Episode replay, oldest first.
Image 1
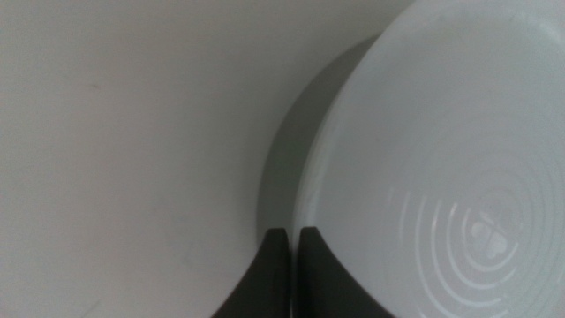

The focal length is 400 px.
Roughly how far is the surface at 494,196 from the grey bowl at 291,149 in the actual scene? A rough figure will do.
Roughly 9cm in a straight line.

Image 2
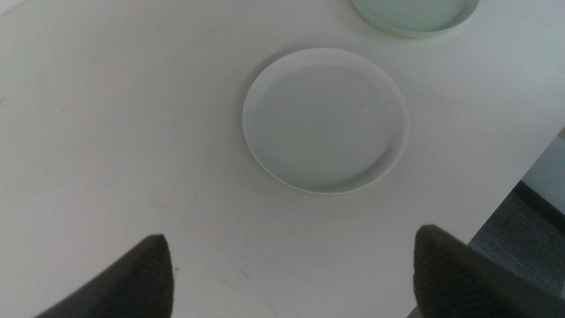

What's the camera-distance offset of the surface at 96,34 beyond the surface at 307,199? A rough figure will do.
9cm farther.

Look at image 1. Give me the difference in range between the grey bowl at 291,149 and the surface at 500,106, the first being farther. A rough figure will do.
5cm farther.

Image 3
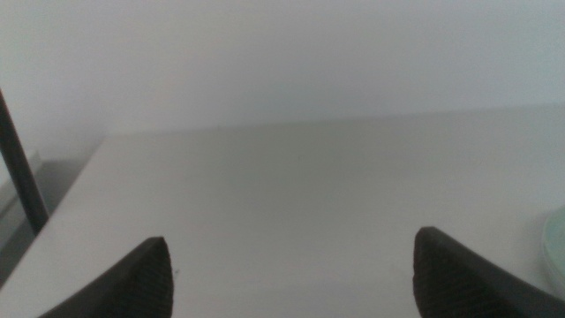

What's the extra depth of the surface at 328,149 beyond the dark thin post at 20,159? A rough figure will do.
My estimate is 18cm.

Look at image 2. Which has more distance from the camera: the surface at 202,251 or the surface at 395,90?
The surface at 395,90 is more distant.

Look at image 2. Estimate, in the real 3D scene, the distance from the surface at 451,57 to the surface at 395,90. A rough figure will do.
About 11cm, straight-line.

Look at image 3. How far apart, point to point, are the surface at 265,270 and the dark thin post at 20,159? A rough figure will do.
Roughly 27cm.

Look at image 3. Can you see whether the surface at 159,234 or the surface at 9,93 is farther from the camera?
The surface at 9,93 is farther.

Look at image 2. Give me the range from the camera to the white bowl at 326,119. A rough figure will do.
It's roughly 47cm from the lens.

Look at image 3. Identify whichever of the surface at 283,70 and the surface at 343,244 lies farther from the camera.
The more distant is the surface at 283,70.

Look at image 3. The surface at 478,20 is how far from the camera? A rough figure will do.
Close to 62cm.

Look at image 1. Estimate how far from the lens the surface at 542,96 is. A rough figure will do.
14cm from the camera.

